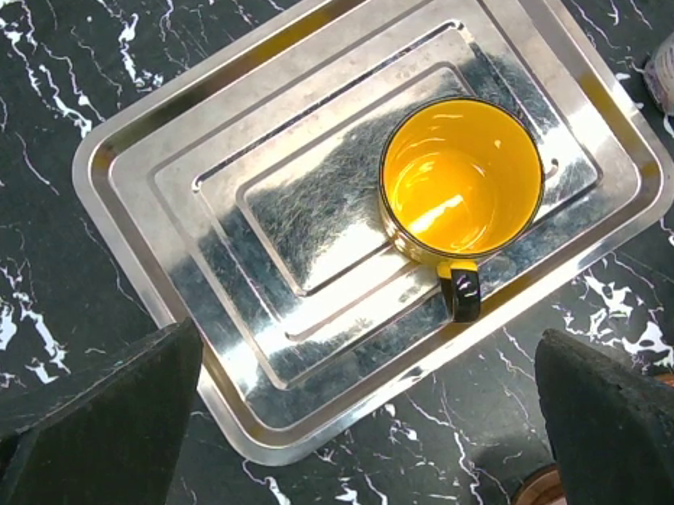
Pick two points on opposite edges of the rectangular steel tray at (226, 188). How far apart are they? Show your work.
Physical span: about 34.7 cm
Edges: (156, 321), (586, 39)
Span in pixels = sqrt((586 - 156)^2 + (321 - 39)^2) = 514 px
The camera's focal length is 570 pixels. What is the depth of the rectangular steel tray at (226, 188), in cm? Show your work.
Distance from the camera = focal length * physical span / span in pixels = 570 * 34.7 / 514 = 38.5 cm
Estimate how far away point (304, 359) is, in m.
0.38
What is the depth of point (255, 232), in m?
0.38
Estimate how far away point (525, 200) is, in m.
0.32
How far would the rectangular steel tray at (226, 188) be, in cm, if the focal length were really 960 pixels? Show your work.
Distance from the camera = focal length * physical span / span in pixels = 960 * 34.7 / 514 = 64.8 cm
